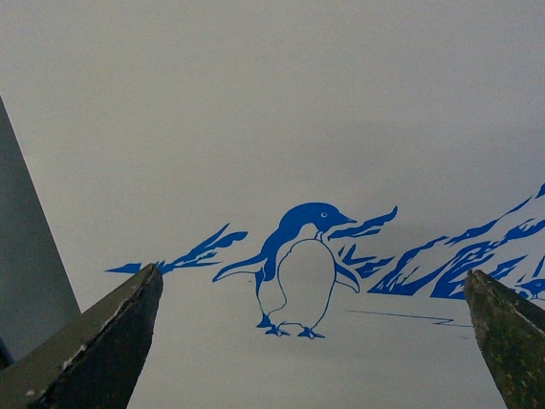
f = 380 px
### Quick one: depth of point [129, 23]?
Approx. 19.9cm

### From where this photo was taken, how far away is point [51, 225]?
Approx. 27.5cm

### Camera-to-point [73, 389] range?
Approx. 6.5cm

### Point [537, 109] is how far from the camera?
Approx. 19.7cm

